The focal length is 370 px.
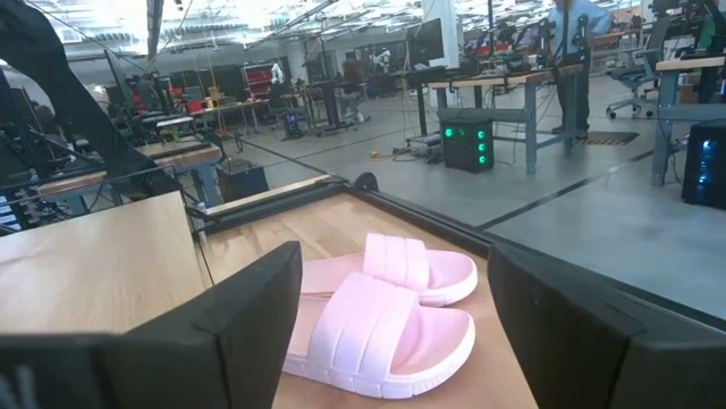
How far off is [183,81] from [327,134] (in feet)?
6.412

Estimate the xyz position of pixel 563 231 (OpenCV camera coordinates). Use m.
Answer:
(1.278, 0.181, 2.334)

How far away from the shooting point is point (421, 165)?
13.984 ft

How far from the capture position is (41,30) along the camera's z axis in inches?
19.80

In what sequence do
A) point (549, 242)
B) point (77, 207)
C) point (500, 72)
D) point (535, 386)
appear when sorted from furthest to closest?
point (500, 72) > point (549, 242) > point (77, 207) > point (535, 386)

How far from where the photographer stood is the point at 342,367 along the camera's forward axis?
29.7cm

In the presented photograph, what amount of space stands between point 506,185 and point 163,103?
4.087m

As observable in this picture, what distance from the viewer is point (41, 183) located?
5.537 feet

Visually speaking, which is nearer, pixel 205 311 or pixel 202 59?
pixel 205 311

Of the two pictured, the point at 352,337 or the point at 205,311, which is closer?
the point at 205,311

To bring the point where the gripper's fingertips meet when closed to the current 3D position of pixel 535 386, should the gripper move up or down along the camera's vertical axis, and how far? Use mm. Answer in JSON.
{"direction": "down", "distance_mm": 23}

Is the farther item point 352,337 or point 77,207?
point 77,207

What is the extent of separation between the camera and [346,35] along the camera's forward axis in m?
4.847

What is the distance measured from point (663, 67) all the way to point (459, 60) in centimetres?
166.6

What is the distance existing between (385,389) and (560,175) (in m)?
3.441

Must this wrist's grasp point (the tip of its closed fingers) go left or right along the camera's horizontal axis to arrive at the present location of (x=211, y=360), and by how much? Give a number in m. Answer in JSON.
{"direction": "left", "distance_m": 0.034}

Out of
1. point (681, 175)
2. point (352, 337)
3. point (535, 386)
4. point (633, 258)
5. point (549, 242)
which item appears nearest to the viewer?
point (535, 386)

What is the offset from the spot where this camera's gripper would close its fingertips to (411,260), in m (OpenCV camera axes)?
(0.042, 0.044, 0.291)

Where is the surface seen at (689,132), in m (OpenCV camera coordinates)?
(2.317, -0.499, 2.585)

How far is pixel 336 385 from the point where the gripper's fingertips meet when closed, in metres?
0.239

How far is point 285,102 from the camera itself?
499.1cm

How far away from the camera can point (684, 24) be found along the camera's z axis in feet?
9.286

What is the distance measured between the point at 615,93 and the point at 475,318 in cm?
542.8

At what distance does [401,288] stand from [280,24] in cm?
509.7

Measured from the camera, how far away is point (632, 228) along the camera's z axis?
7.242 feet

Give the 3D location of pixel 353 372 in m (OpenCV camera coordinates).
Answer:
(-0.007, 0.136, 0.295)

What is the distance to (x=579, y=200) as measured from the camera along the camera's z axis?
2.709 meters
